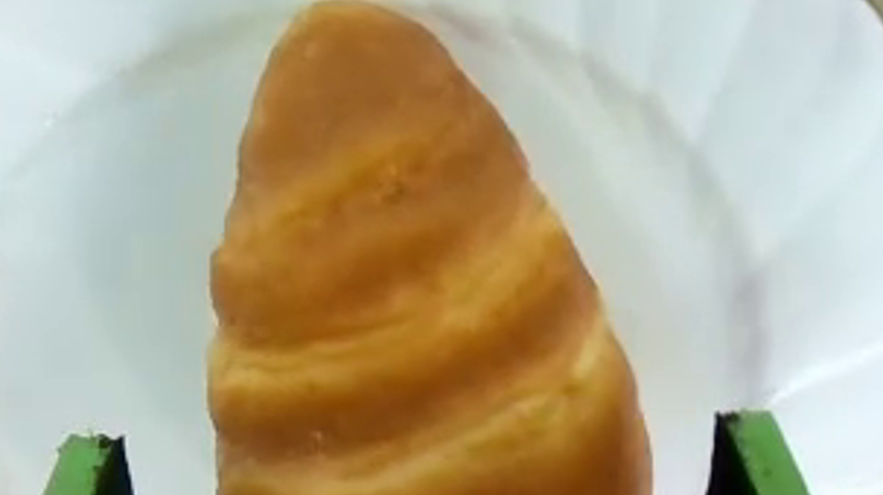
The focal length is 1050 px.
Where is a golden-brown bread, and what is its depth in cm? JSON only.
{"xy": [432, 446], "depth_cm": 14.0}
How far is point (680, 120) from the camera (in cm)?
16.5
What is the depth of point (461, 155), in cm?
14.4
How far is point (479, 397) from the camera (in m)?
0.14
